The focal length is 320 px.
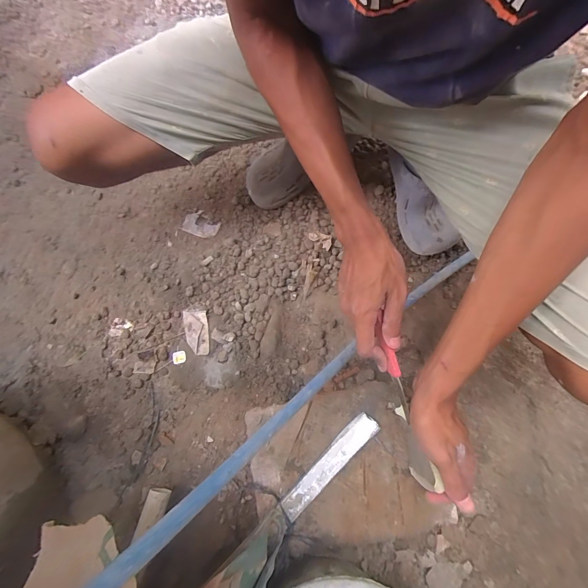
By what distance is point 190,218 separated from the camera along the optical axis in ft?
2.26

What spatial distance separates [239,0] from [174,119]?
15.6cm

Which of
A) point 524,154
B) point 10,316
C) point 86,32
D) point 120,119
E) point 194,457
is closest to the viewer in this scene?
point 524,154

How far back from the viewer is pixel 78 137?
1.360 feet

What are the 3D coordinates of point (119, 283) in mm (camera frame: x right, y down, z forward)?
(-371, -23, 675)

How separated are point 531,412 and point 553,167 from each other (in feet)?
1.41

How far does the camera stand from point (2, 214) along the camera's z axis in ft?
2.42

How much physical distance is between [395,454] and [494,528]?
0.20m

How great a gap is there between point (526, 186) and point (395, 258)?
0.13 metres

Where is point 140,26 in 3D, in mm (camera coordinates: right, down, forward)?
(-423, -736, 873)

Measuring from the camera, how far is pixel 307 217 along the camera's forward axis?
0.67 metres

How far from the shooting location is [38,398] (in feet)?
2.03

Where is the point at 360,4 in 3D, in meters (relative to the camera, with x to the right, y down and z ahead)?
(0.047, -0.205, 0.225)

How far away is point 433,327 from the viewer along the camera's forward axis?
0.56 metres

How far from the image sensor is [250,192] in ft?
2.17

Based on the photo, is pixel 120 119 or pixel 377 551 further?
pixel 377 551

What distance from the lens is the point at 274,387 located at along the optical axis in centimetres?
56.7

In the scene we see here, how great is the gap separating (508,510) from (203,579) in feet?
1.53

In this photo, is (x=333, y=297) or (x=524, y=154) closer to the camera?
(x=524, y=154)

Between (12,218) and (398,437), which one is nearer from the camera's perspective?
(398,437)

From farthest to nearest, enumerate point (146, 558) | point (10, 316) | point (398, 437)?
1. point (10, 316)
2. point (398, 437)
3. point (146, 558)

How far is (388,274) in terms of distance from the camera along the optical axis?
0.36 m

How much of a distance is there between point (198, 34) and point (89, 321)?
553 mm
